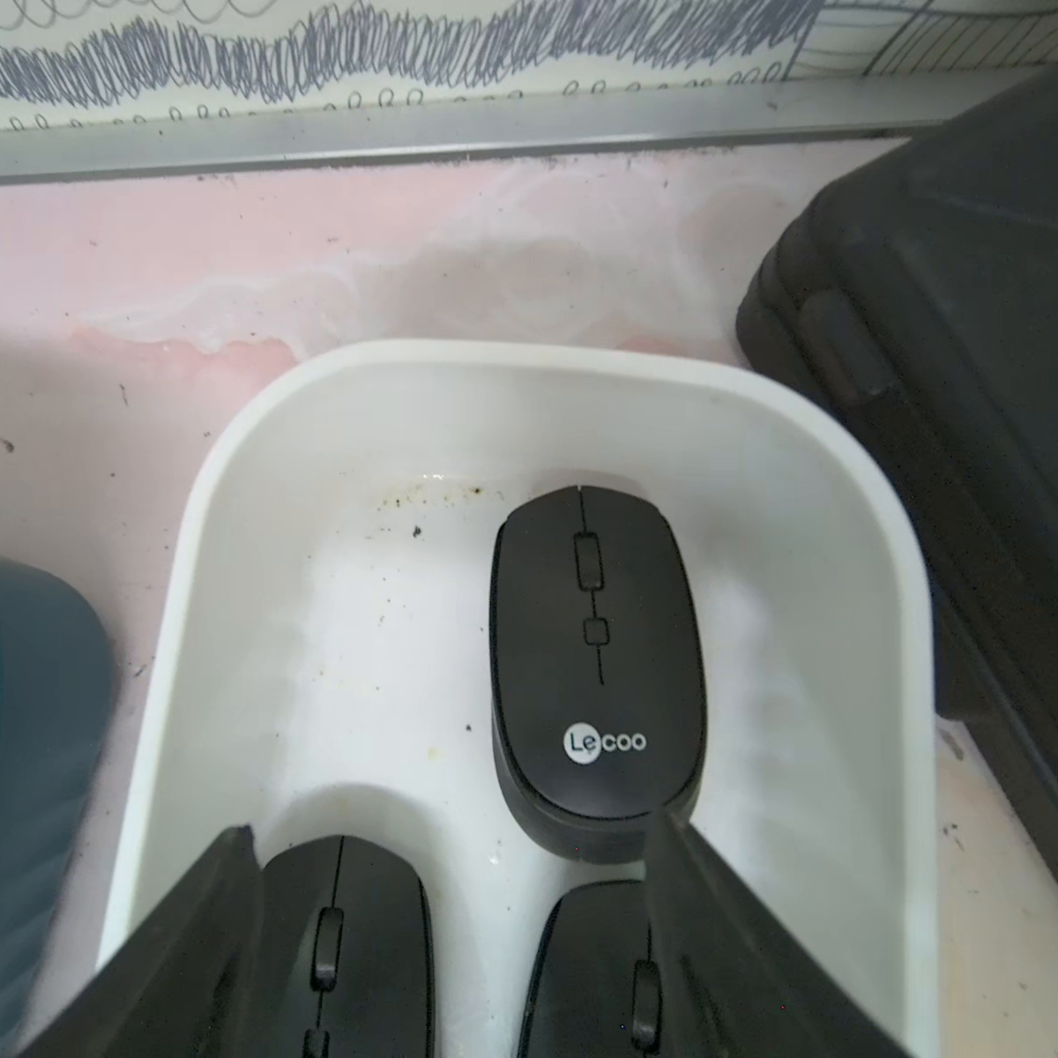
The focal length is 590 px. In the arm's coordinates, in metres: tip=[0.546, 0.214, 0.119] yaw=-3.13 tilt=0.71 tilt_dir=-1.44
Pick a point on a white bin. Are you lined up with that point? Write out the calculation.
White bin: at (317, 711)
Where the gripper would land if it went straight down: (477, 770)
Offset right in the image: about -0.051 m
Offset up in the image: about 0.016 m
Image right, in the arm's axes = (cos(yaw), sin(yaw)) = (cos(-3.13), sin(-3.13)) = (-1.000, -0.012)
Image up, in the arm's axes = (-sin(yaw), cos(yaw)) = (0.012, -1.000)
Move = offset right * image right + offset up * image up = -0.051 * (-1.000, -0.012) + 0.016 * (0.012, -1.000) = (0.051, -0.015) m
New position = tip + move = (0.546, 0.214) + (0.051, -0.015) = (0.597, 0.199) m
Distance to move = sqrt(0.051^2 + (-0.015)^2) = 0.053 m
Lined up (within 0.02 m)? 0.053 >= 0.02, so no
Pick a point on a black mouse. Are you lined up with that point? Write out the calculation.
Black mouse: at (599, 703)
Where the gripper would land if it went straight down: (477, 770)
Offset right in the image: about 0.033 m
Offset up in the image: about 0.021 m
Image right, in the arm's axes = (cos(yaw), sin(yaw)) = (cos(-3.13), sin(-3.13)) = (-1.000, -0.012)
Image up, in the arm's axes = (-sin(yaw), cos(yaw)) = (0.012, -1.000)
Move = offset right * image right + offset up * image up = 0.033 * (-1.000, -0.012) + 0.021 * (0.012, -1.000) = (-0.033, -0.021) m
New position = tip + move = (0.546, 0.214) + (-0.033, -0.021) = (0.513, 0.193) m
Distance to move = sqrt((-0.033)^2 + (-0.021)^2) = 0.039 m
Lined up (within 0.02 m)? 0.039 >= 0.02, so no
